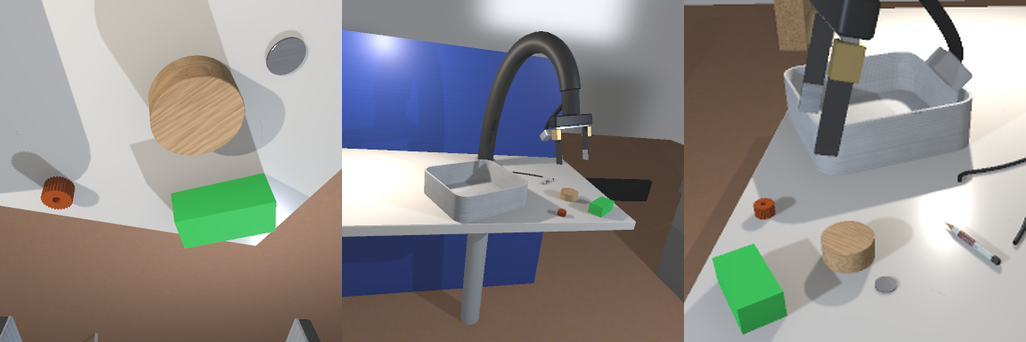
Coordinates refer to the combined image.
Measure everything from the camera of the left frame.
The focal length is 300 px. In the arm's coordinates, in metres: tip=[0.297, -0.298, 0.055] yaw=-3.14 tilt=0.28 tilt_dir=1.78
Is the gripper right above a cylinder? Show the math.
Cylinder: at (195, 105)
Spot straight below the gripper: (142, 122)
Gap right in the image ≈ 0.030 m
Gap up in the image ≈ 0.030 m
Image right, in the arm's axes = (cos(yaw), sin(yaw)) = (cos(-3.14), sin(-3.14)) = (-1.000, -0.002)
Image up, in the arm's axes = (-sin(yaw), cos(yaw)) = (0.002, -1.000)
Move = gap right × image right + gap up × image up = 0.030 × (-1.000, -0.002) + 0.030 × (0.002, -1.000) = (-0.030, -0.030) m
New position = tip + move = (0.297, -0.298) + (-0.030, -0.030) = (0.267, -0.328) m
Length of the move = √((-0.030)² + (-0.030)²) = 0.042 m
Lined up (within 0.02 m)? 0.042 ≥ 0.02, so no
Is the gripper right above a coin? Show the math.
Coin: at (285, 56)
Spot straight below the gripper: (142, 122)
Gap right in the image ≈ 0.086 m
Gap up in the image ≈ 0.047 m
Image right, in the arm's axes = (cos(yaw), sin(yaw)) = (cos(-3.14), sin(-3.14)) = (-1.000, -0.002)
Image up, in the arm's axes = (-sin(yaw), cos(yaw)) = (0.002, -1.000)
Move = gap right × image right + gap up × image up = 0.086 × (-1.000, -0.002) + 0.047 × (0.002, -1.000) = (-0.086, -0.047) m
New position = tip + move = (0.297, -0.298) + (-0.086, -0.047) = (0.211, -0.345) m
Length of the move = √((-0.086)² + (-0.047)²) = 0.098 m
Lined up (within 0.02 m)? 0.098 ≥ 0.02, so no
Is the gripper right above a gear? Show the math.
Gear: at (58, 193)
Spot straight below the gripper: (142, 122)
Gap right in the image ≈ -0.069 m
Gap up in the image ≈ -0.055 m
Image right, in the arm's axes = (cos(yaw), sin(yaw)) = (cos(-3.14), sin(-3.14)) = (-1.000, -0.002)
Image up, in the arm's axes = (-sin(yaw), cos(yaw)) = (0.002, -1.000)
Move = gap right × image right + gap up × image up = -0.069 × (-1.000, -0.002) + (-0.055) × (0.002, -1.000) = (0.069, 0.055) m
New position = tip + move = (0.297, -0.298) + (0.069, 0.055) = (0.366, -0.243) m
Length of the move = √(0.069² + 0.055²) = 0.088 m
Lined up (within 0.02 m)? 0.088 ≥ 0.02, so no
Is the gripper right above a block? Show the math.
Block: at (225, 211)
Spot straight below the gripper: (142, 122)
Gap right in the image ≈ 0.063 m
Gap up in the image ≈ -0.066 m
Image right, in the arm's axes = (cos(yaw), sin(yaw)) = (cos(-3.14), sin(-3.14)) = (-1.000, -0.002)
Image up, in the arm's axes = (-sin(yaw), cos(yaw)) = (0.002, -1.000)
Move = gap right × image right + gap up × image up = 0.063 × (-1.000, -0.002) + (-0.066) × (0.002, -1.000) = (-0.063, 0.066) m
New position = tip + move = (0.297, -0.298) + (-0.063, 0.066) = (0.234, -0.232) m
Length of the move = √((-0.063)² + 0.066²) = 0.091 m
Lined up (within 0.02 m)? 0.091 ≥ 0.02, so no
